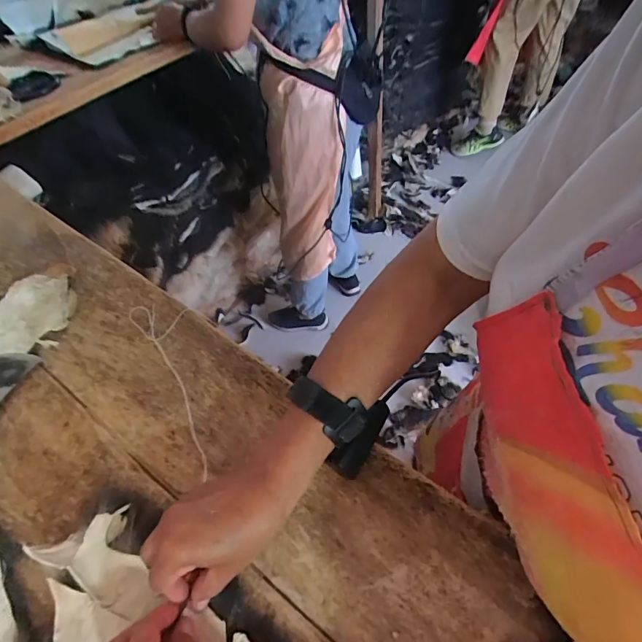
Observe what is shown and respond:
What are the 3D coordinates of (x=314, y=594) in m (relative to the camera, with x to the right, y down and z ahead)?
(-0.005, 0.215, 0.335)

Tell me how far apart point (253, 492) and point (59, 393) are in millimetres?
276

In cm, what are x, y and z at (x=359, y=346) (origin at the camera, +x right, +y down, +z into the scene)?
(2.9, 1.9, 32.2)

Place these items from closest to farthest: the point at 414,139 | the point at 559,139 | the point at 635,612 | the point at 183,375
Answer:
the point at 635,612 → the point at 559,139 → the point at 183,375 → the point at 414,139

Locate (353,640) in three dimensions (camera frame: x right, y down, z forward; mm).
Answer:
(24, 238, 316)

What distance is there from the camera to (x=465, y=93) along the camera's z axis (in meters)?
2.079

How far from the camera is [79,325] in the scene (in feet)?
1.657

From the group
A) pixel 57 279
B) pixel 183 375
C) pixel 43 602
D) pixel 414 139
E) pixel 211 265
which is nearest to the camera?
pixel 43 602

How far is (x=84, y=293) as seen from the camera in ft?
1.737

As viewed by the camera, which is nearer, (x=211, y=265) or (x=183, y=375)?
(x=183, y=375)

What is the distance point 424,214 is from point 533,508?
65.25 inches

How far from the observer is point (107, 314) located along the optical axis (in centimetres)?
51.0

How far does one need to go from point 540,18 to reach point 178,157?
4.567 feet

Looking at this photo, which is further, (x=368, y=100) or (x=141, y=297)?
(x=368, y=100)

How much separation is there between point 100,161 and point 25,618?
0.944 meters

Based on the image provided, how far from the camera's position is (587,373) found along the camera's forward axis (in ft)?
0.662

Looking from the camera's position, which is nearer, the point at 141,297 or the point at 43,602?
the point at 43,602

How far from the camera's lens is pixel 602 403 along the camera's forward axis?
0.195m

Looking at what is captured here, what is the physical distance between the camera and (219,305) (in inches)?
61.13

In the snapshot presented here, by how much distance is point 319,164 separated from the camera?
3.286ft

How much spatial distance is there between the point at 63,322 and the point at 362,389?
0.385m

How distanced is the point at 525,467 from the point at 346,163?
0.920 m

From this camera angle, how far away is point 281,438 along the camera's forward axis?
32.0cm
